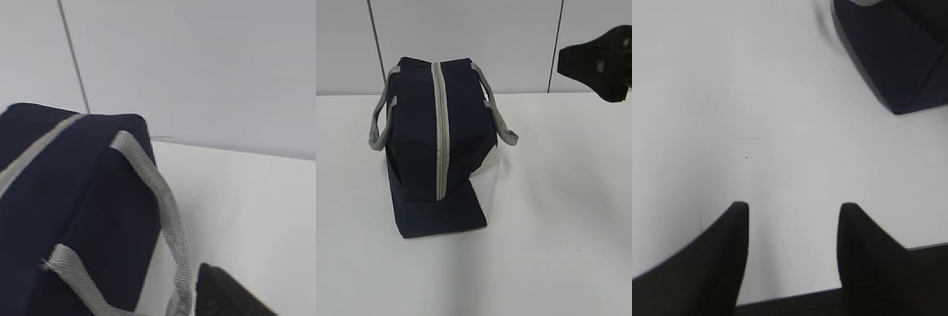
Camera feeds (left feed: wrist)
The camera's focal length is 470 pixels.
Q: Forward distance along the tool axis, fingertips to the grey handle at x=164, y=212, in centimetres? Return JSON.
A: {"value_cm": 22.6}
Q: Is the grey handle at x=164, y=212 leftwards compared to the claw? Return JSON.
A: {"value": false}
